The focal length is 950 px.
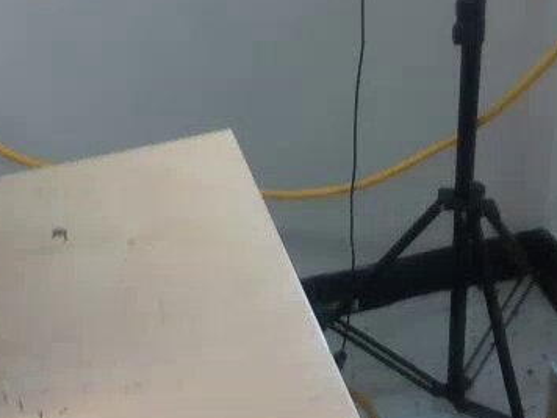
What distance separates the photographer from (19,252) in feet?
2.32

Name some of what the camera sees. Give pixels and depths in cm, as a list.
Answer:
- light wooden table (118, 359): 60.5 cm
- black tripod stand (467, 154): 120.5 cm

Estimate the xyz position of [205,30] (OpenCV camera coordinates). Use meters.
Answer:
(-0.094, -0.231, 1.242)

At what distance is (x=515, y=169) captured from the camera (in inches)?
61.71

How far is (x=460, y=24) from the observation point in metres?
1.11

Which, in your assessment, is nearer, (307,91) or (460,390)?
(307,91)

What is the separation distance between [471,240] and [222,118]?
37.7cm

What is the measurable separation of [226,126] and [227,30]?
14.4 centimetres

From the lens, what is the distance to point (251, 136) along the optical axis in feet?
4.45

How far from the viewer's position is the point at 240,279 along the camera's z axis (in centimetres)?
66.0

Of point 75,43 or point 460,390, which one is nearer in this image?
point 75,43

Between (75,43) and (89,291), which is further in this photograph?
(75,43)

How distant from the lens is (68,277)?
2.221ft

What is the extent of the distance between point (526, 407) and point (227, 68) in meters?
0.72

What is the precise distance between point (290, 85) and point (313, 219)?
0.26 meters

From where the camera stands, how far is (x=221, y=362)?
1.952 feet

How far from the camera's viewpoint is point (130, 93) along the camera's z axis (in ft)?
4.15

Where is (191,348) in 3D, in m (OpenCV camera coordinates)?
(-0.056, 0.089, 0.608)
